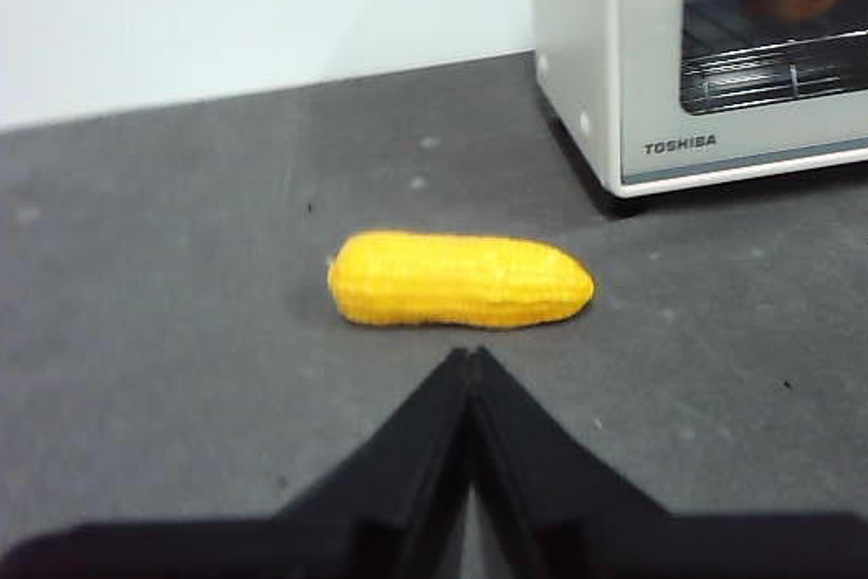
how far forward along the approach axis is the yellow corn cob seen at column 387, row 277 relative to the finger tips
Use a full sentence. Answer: Ignoring sideways offset, the yellow corn cob seen at column 387, row 277 is ahead of the fingertips along the approach axis by 0.234 metres.
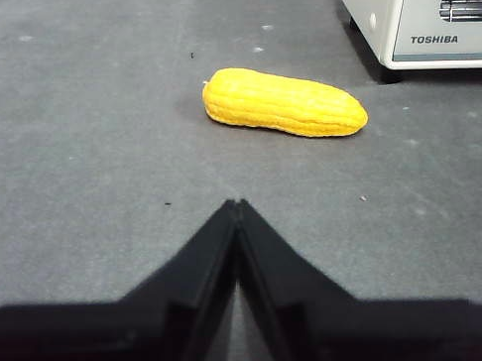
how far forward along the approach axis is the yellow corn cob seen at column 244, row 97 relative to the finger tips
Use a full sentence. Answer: Ignoring sideways offset, the yellow corn cob seen at column 244, row 97 is ahead of the fingertips along the approach axis by 0.240 metres.
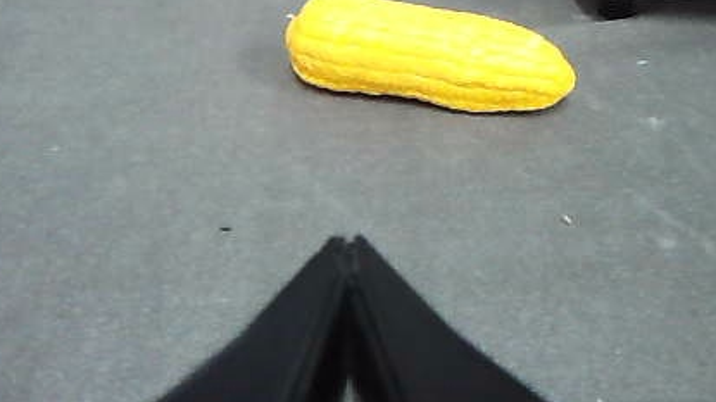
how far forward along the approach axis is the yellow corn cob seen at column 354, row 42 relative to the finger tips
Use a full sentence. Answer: Ignoring sideways offset, the yellow corn cob seen at column 354, row 42 is ahead of the fingertips along the approach axis by 0.240 metres.
